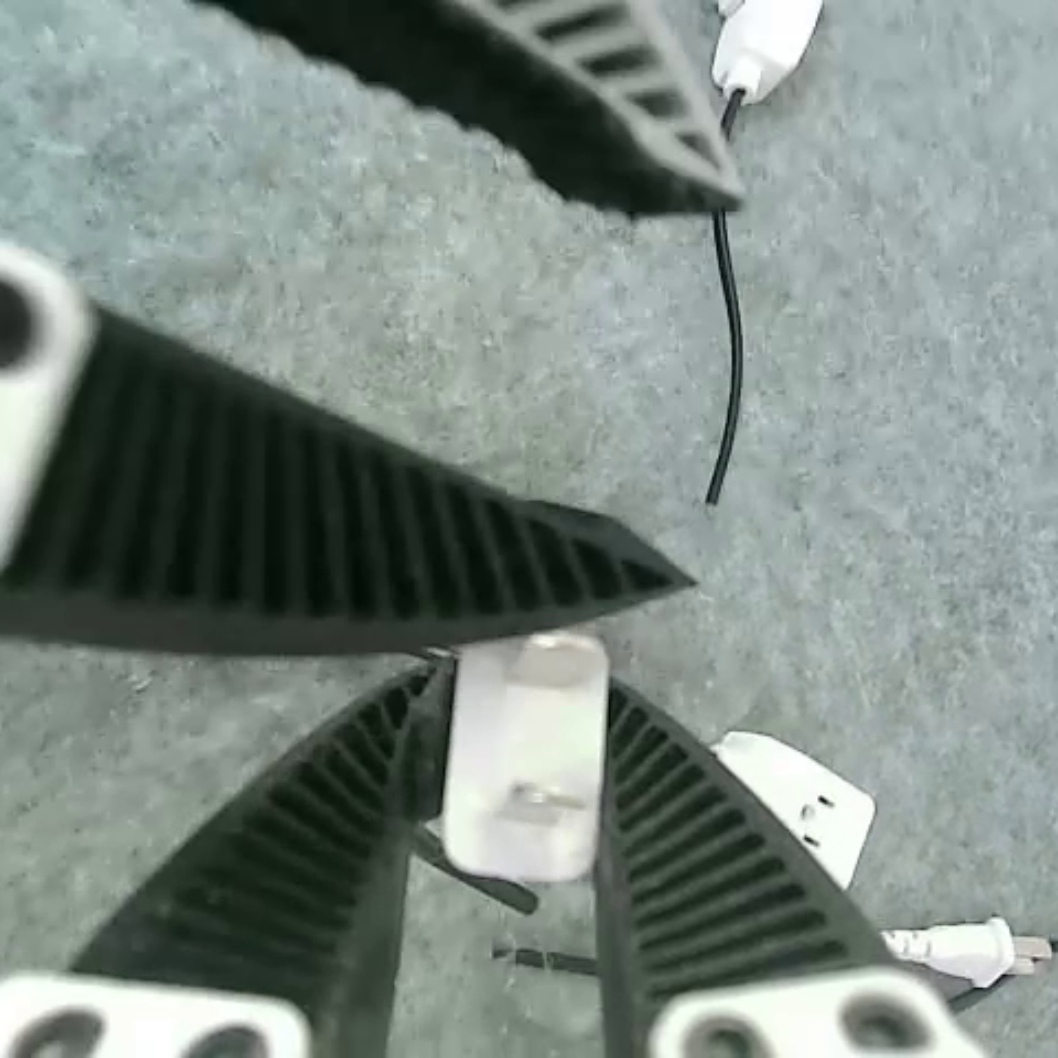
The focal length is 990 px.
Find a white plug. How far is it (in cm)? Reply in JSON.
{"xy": [763, 42], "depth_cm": 30.3}
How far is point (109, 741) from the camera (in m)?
0.238
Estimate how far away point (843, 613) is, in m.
0.320
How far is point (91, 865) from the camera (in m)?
0.234
